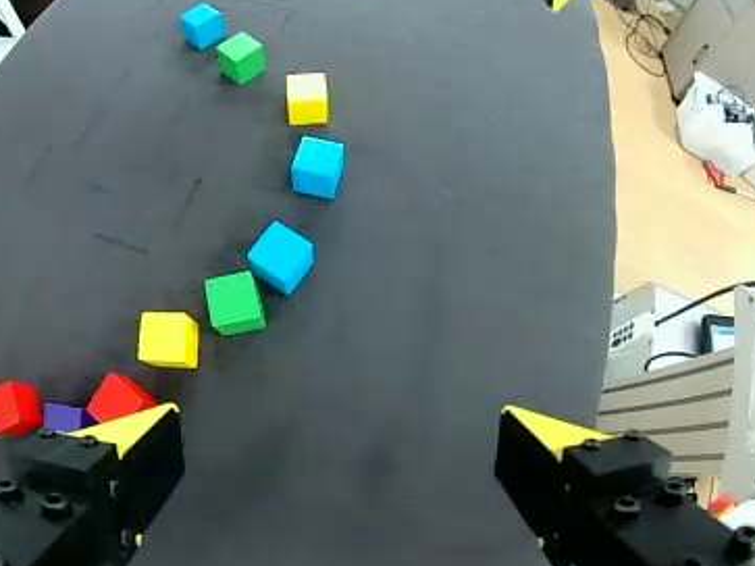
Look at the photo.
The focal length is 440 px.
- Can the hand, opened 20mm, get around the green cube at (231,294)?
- No
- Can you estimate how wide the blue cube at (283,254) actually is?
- ~36mm
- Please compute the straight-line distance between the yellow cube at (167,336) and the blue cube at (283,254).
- ~87mm
